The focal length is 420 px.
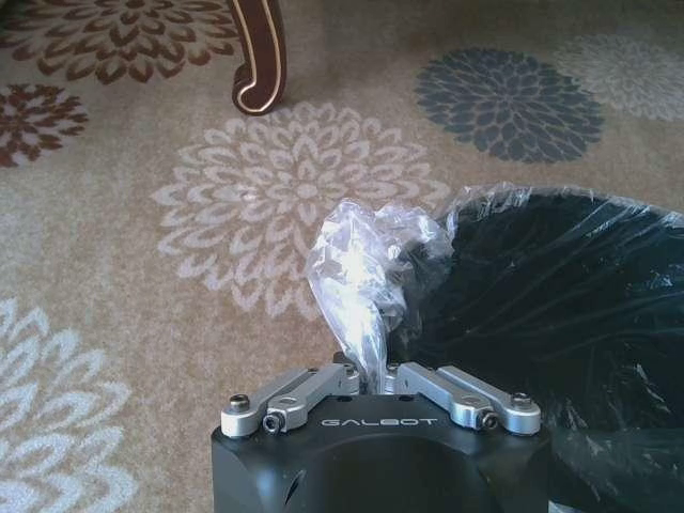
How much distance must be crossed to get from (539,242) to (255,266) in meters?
0.416

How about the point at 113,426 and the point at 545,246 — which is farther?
the point at 113,426

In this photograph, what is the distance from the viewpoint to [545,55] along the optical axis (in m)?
0.951

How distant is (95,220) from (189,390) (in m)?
0.300

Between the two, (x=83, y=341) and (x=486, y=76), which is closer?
(x=83, y=341)

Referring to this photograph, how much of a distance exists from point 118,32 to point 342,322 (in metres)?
0.974

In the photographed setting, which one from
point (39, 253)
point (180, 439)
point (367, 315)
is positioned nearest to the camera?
point (367, 315)

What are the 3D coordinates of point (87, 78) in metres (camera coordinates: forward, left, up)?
(0.778, 0.479, 0.343)

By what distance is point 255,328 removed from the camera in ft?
1.723

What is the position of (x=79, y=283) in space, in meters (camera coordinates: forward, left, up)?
(0.540, 0.342, -0.028)

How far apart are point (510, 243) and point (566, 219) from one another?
0.106 feet

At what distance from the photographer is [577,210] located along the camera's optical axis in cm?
22.2

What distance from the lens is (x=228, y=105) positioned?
2.507 feet

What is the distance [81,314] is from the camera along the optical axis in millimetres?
517

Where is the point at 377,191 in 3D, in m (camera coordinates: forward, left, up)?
(0.671, -0.053, 0.112)

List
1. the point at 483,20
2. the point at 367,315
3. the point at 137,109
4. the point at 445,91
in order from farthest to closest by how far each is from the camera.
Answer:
the point at 483,20
the point at 445,91
the point at 137,109
the point at 367,315

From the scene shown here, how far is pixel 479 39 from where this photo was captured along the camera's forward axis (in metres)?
0.966

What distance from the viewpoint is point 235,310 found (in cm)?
53.7

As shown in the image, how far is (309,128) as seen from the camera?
74.5cm

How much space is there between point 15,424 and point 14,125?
20.12 inches

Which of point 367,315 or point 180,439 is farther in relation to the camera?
point 180,439

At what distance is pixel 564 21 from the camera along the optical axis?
104.7 cm
